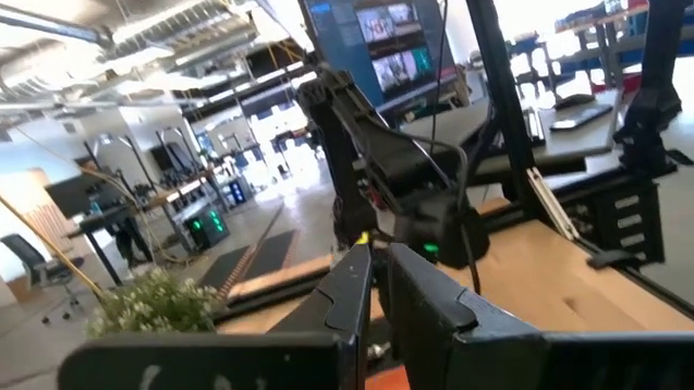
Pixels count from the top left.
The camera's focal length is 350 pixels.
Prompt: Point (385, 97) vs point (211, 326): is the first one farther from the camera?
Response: Yes

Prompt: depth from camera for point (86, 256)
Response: 419.1 centimeters

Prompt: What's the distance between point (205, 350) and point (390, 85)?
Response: 123.0 centimeters

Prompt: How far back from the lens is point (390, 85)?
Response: 119.1 centimeters

